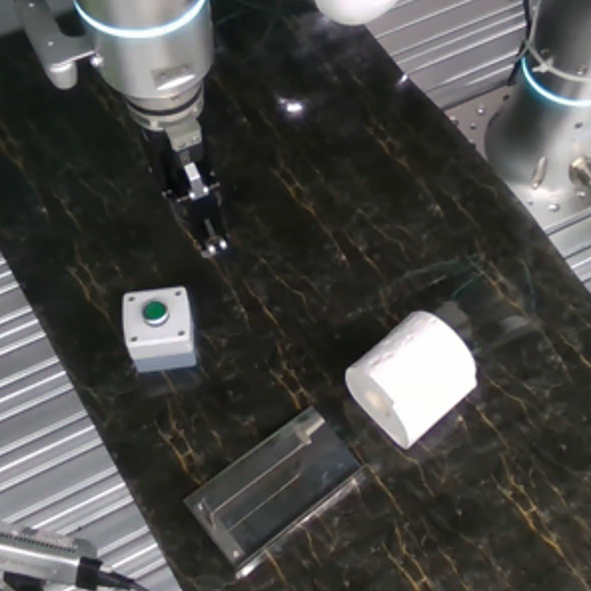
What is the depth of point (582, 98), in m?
1.072
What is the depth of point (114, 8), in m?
0.656
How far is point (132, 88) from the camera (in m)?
0.734
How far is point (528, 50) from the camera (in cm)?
108.2
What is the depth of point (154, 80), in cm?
72.4
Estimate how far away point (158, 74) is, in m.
0.719
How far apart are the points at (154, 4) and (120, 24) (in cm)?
3.1
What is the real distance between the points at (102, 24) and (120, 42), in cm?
2.4
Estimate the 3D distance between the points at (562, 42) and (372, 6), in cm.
43.5
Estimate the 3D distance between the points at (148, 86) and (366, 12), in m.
0.190
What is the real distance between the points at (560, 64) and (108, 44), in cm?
54.9
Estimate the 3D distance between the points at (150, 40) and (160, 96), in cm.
6.1
